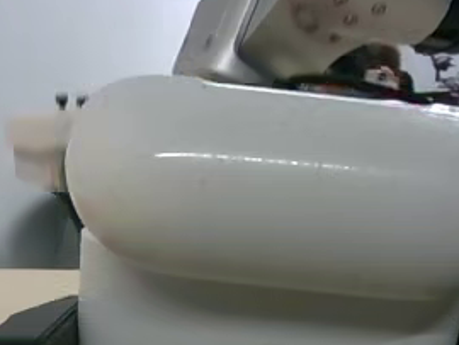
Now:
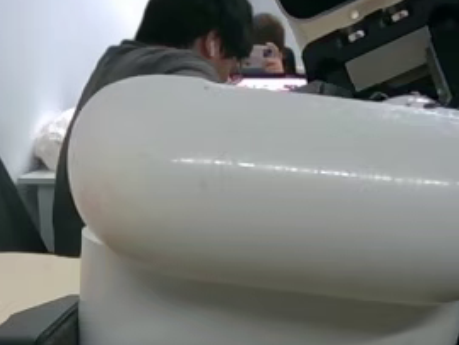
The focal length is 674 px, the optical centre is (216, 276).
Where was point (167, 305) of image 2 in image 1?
moved
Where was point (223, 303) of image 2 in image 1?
moved
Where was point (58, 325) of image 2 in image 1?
on the gripper
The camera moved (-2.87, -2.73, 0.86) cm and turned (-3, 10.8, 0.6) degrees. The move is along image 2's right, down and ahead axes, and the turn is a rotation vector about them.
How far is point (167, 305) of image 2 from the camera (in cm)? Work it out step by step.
In image 1: it moved, so can't triangulate
Depth ≈ 8.4 cm
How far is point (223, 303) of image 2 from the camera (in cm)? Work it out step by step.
In image 1: it moved, so can't triangulate
Depth ≈ 8.3 cm
